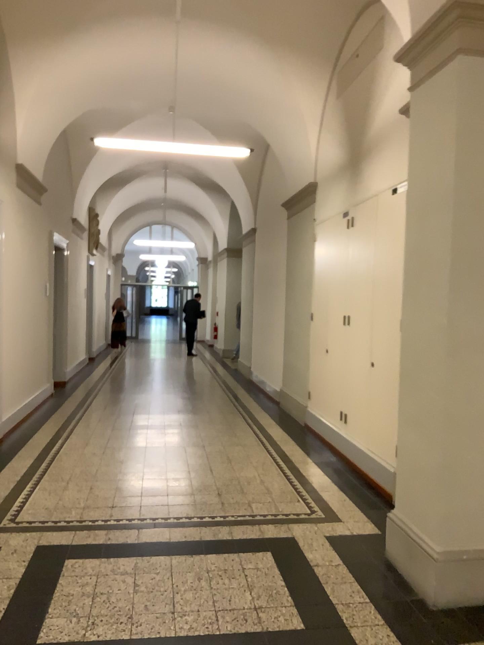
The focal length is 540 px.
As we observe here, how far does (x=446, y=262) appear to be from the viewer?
9.01 feet

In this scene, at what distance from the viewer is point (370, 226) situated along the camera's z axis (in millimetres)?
4914

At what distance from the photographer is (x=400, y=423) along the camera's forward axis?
3191 millimetres

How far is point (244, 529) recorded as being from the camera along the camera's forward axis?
11.8 feet

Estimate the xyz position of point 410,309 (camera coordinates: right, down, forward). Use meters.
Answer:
(0.97, -0.06, 3.13)

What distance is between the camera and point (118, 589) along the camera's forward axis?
2.80 m

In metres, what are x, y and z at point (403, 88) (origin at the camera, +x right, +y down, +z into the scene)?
(1.35, -1.96, 4.58)

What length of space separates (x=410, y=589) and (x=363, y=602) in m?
0.33

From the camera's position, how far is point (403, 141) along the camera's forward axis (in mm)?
4426

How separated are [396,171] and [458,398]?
2.43m

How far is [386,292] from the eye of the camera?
470 cm

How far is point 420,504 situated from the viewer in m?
2.99

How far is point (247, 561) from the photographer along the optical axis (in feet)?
10.3

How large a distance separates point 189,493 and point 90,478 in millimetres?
868

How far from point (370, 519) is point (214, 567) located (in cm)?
133

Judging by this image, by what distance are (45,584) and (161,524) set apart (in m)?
0.93

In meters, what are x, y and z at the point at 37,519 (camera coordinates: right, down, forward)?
(-1.38, 1.33, 3.64)
